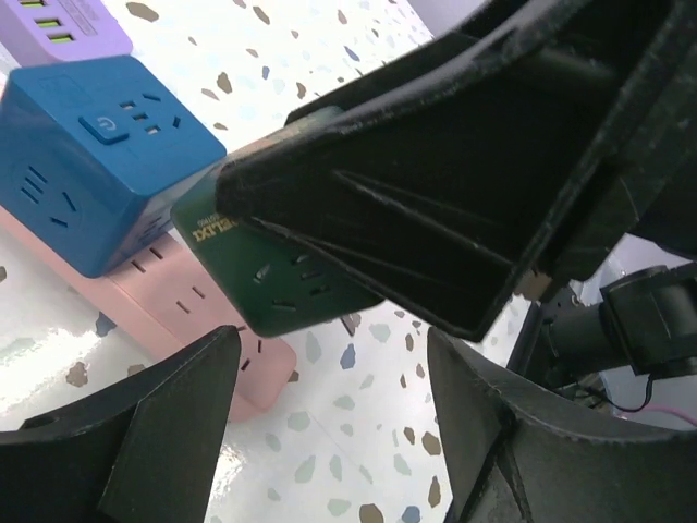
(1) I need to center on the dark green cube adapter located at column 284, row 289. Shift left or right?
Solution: left
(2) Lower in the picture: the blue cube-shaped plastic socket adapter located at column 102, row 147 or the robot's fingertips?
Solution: the robot's fingertips
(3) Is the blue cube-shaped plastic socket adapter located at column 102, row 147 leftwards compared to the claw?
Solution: yes
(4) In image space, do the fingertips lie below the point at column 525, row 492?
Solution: no
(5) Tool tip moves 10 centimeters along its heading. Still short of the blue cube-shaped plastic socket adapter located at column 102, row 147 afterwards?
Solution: no
